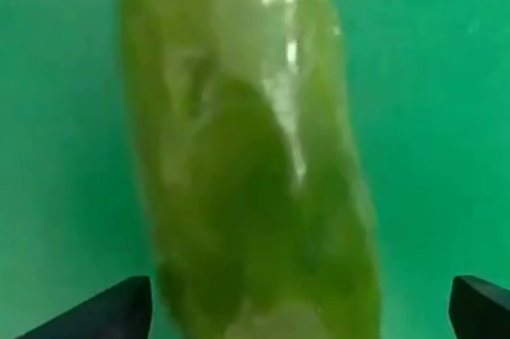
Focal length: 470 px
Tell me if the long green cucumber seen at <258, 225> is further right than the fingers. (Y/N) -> N
